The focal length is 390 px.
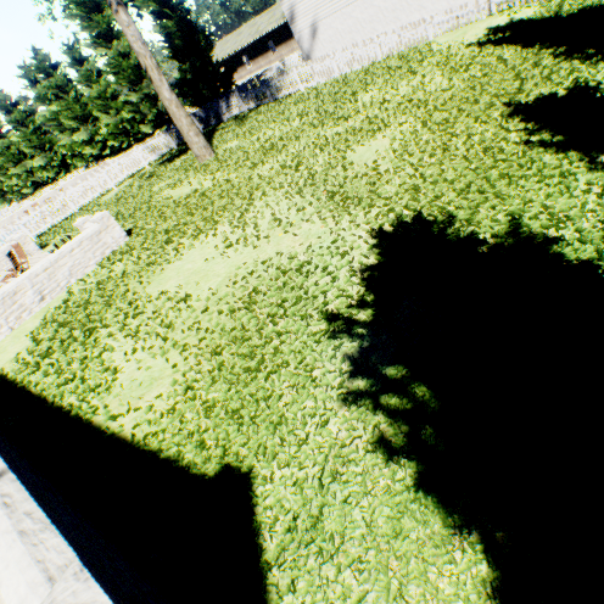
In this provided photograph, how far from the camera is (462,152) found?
279 inches

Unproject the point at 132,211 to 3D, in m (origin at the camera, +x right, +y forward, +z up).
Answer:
(-6.51, 15.17, 3.54)

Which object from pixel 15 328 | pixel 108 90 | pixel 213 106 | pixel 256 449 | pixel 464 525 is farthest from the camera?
pixel 108 90

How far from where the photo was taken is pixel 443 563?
290cm

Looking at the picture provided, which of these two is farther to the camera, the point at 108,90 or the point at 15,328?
the point at 108,90

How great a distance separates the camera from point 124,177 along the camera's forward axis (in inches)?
967

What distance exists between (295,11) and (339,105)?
10.8 m

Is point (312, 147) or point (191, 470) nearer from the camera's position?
point (191, 470)

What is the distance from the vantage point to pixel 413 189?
22.2 feet

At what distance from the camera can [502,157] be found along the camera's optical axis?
643 centimetres

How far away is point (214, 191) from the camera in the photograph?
459 inches

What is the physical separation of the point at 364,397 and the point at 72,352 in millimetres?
5772

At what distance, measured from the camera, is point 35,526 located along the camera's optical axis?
2742mm

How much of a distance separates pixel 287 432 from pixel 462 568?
6.19 ft

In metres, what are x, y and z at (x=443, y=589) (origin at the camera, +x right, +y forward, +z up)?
(0.98, 2.81, -1.97)

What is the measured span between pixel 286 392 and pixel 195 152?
14712 millimetres

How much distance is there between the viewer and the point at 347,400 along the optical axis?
4.19 metres

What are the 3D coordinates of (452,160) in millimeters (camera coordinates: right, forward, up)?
(2867, 7056, 2707)

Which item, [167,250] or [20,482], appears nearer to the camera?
[20,482]

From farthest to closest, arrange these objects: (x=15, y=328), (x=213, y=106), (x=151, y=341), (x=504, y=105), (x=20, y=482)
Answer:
1. (x=213, y=106)
2. (x=15, y=328)
3. (x=504, y=105)
4. (x=151, y=341)
5. (x=20, y=482)

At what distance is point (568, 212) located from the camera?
488cm

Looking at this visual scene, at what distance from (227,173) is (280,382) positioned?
370 inches

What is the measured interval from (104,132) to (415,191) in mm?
43265
